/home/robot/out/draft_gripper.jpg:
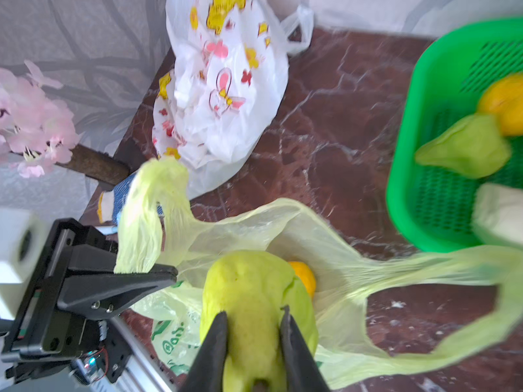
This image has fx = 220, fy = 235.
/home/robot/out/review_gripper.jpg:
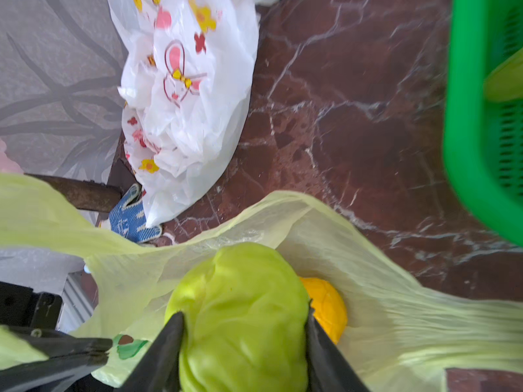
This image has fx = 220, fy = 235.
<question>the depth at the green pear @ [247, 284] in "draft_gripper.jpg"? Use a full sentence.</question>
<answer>The green pear @ [247, 284] in "draft_gripper.jpg" lies at roughly 10.6 cm from the camera.</answer>
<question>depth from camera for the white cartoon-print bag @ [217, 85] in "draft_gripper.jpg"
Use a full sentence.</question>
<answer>From where the picture was taken, the white cartoon-print bag @ [217, 85] in "draft_gripper.jpg" is about 33.9 cm away.</answer>
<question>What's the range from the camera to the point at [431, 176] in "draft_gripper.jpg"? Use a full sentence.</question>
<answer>The estimated depth of the point at [431, 176] in "draft_gripper.jpg" from the camera is 33.4 cm.</answer>
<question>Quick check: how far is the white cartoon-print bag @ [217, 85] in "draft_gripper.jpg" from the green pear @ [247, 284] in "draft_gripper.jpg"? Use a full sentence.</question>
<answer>In the real scene, the white cartoon-print bag @ [217, 85] in "draft_gripper.jpg" and the green pear @ [247, 284] in "draft_gripper.jpg" are separated by 31.3 cm, point to point.</answer>
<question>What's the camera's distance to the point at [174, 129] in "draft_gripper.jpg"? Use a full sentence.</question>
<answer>The distance from the camera to the point at [174, 129] in "draft_gripper.jpg" is 42.5 cm.</answer>
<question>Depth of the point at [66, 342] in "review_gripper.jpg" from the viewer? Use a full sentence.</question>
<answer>The estimated depth of the point at [66, 342] in "review_gripper.jpg" from the camera is 10.9 cm.</answer>
